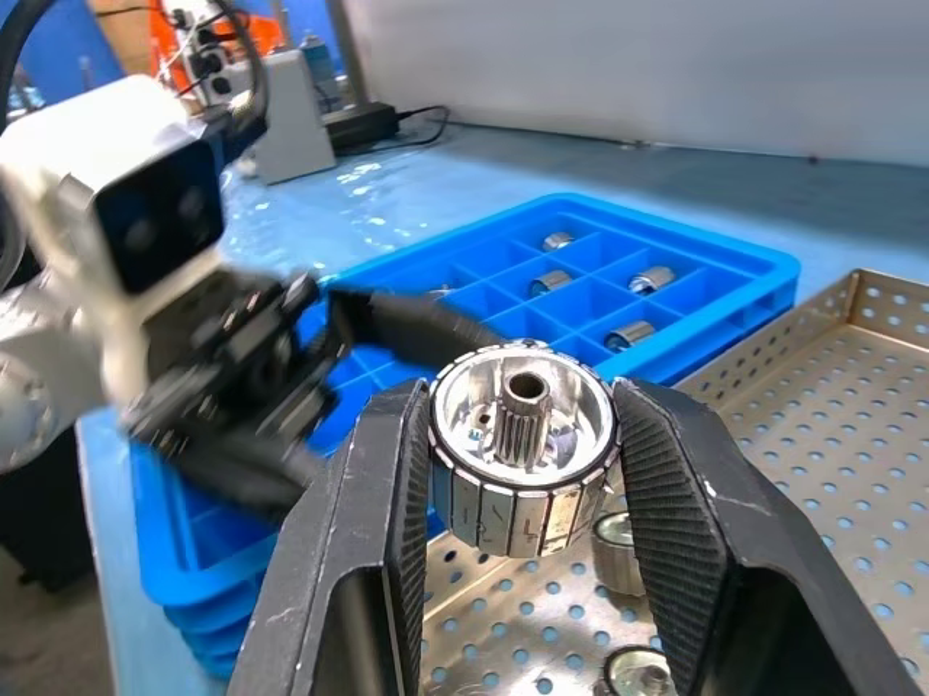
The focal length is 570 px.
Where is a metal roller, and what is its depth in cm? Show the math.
Pixel: (524, 438)
Opposite edges: (518, 341), (531, 555)
Apparent size = sqrt((531 - 518)^2 + (555 - 341)^2) = 214 px
True size: about 3.8 cm
Distance = focal length * true size / apparent size = 570 * 3.8 / 214 = 10.1 cm
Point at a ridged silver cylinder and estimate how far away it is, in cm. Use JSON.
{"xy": [524, 405], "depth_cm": 9.1}
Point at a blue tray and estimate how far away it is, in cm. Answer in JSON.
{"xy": [205, 551], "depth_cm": 24.4}
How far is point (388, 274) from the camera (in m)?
0.43
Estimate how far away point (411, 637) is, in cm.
6.4
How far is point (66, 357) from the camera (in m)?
0.21
